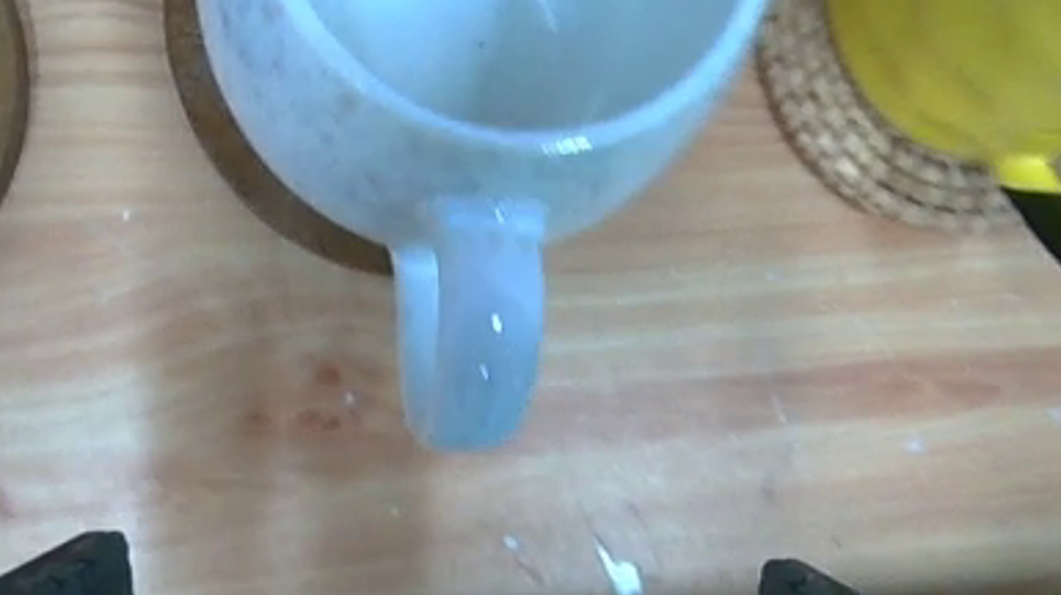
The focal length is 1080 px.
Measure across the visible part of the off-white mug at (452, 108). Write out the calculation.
True size ~ 7.8 cm
Opposite edges: (230, 108), (709, 108)
Size in the image = 709 - 230 = 479 px
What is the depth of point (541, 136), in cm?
15.1
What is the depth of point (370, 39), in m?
0.230
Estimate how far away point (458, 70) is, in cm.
23.5
